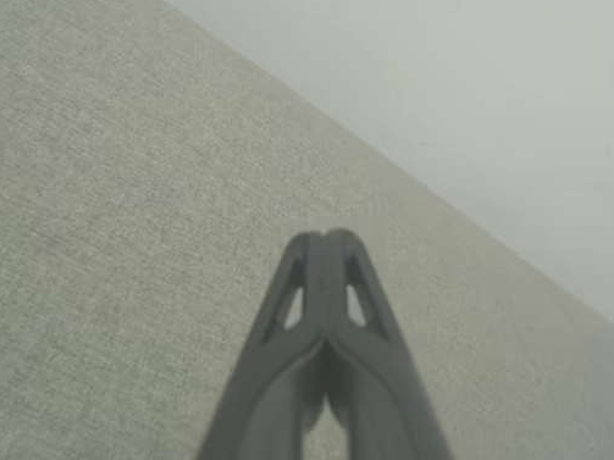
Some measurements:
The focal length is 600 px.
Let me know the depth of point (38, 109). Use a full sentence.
The estimated depth of point (38, 109) from the camera is 12 inches.

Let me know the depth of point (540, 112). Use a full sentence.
The estimated depth of point (540, 112) from the camera is 27 inches.

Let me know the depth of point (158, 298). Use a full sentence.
The estimated depth of point (158, 298) from the camera is 11 inches.

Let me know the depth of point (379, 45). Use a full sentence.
The estimated depth of point (379, 45) from the camera is 25 inches.

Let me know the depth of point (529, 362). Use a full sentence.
The estimated depth of point (529, 362) from the camera is 18 inches.

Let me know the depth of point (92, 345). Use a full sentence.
The estimated depth of point (92, 345) from the camera is 9 inches.

